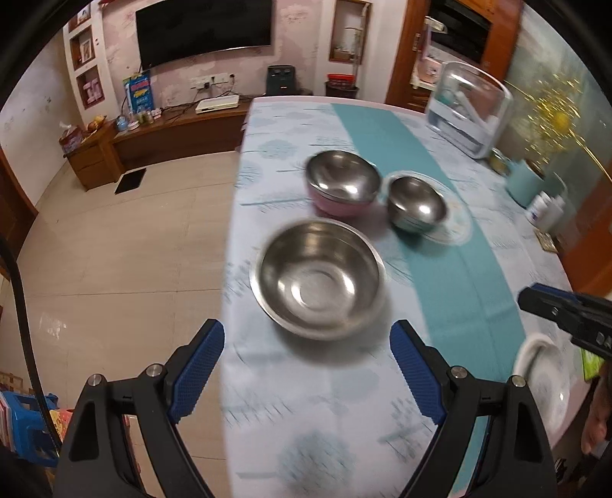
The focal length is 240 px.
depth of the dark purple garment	Not in the image
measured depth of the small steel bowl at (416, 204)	35.8 cm
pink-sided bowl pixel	(342, 182)
